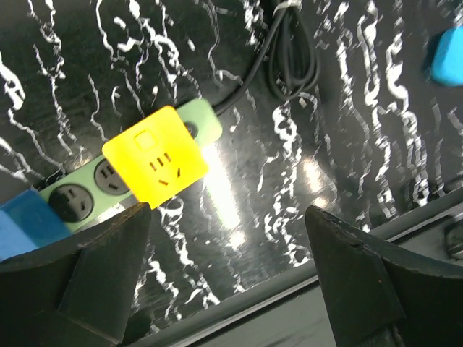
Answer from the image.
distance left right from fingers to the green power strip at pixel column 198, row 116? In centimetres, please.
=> 3.2 cm left
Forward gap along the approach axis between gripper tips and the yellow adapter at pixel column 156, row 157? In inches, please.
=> around 2.4 in
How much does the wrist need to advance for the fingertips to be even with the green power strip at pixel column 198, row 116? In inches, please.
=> around 5.4 in
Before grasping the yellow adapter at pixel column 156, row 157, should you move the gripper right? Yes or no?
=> no
